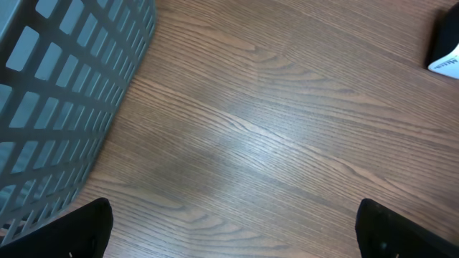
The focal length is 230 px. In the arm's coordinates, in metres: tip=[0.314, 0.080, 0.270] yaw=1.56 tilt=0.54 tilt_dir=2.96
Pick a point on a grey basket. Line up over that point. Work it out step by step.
Grey basket: pixel (75, 41)
Going straight down, the gripper lands at: (211, 164)
Gap right in the image: about -0.111 m
Gap up in the image: about 0.106 m
Image right, in the arm's axes = (cos(yaw), sin(yaw)) = (cos(1.56), sin(1.56)) = (0.011, 1.000)
Image up, in the arm's axes = (-sin(yaw), cos(yaw)) = (-1.000, 0.011)
Move = gap right * image right + gap up * image up = -0.111 * (0.011, 1.000) + 0.106 * (-1.000, 0.011) = (-0.107, -0.110) m
Goal = tip + move = (0.314, 0.080) + (-0.107, -0.110) = (0.207, -0.030) m
Distance to move = sqrt((-0.107)^2 + (-0.110)^2) = 0.153 m
Lined up before moving (within 0.02 m)? 0.153 >= 0.02, so no
